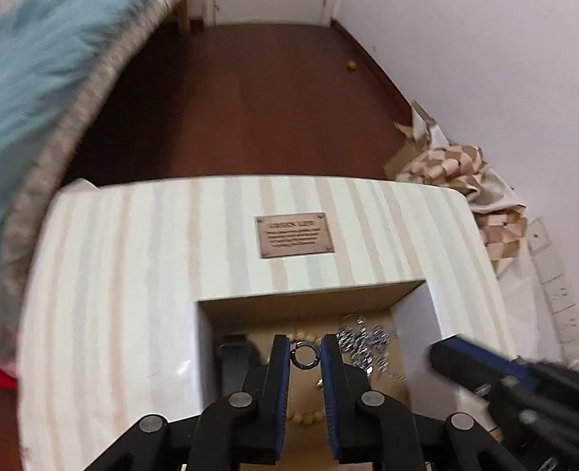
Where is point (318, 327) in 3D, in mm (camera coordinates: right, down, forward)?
(25, 81, 248)

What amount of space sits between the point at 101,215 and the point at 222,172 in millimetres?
671

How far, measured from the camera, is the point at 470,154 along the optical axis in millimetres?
658

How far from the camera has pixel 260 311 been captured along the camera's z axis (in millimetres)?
215

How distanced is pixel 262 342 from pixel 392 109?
53.64 inches

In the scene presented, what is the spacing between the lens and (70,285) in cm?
24.1

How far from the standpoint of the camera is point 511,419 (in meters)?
0.067

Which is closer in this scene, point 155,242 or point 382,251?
point 155,242

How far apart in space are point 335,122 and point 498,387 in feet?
3.892

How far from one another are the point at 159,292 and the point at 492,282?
0.382 m

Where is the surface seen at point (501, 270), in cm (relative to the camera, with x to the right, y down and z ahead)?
(52.0, 7.2, 57.6)

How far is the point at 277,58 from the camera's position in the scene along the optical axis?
1.421 metres

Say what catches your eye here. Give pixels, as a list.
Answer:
- dark ring (306, 355)

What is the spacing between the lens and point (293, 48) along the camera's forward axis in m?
1.517

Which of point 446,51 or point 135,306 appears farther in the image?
point 446,51

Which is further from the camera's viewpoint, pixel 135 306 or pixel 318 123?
pixel 318 123

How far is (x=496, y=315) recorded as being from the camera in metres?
0.277

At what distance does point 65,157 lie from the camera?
391 millimetres
